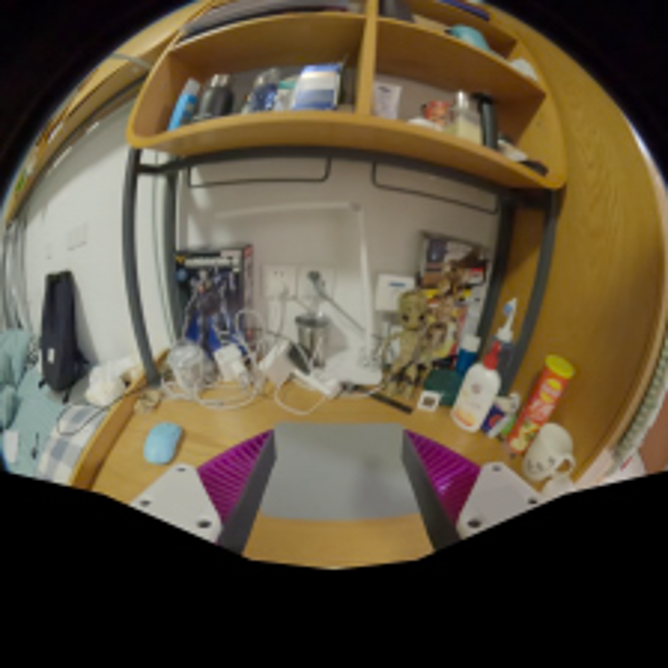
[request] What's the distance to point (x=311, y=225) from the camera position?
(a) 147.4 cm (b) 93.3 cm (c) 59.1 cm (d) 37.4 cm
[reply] (c) 59.1 cm
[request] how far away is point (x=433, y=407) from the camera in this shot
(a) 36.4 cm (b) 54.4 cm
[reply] (b) 54.4 cm
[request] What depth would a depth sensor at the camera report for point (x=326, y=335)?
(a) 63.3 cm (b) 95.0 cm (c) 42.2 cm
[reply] (a) 63.3 cm
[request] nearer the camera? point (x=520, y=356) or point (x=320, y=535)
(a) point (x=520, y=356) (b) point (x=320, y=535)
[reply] (b) point (x=320, y=535)
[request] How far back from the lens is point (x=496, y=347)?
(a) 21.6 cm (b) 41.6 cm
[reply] (b) 41.6 cm
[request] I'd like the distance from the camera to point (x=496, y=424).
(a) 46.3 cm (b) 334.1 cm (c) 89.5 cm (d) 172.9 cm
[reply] (a) 46.3 cm
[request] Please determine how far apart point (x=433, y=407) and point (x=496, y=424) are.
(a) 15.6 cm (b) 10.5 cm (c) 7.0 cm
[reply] (a) 15.6 cm
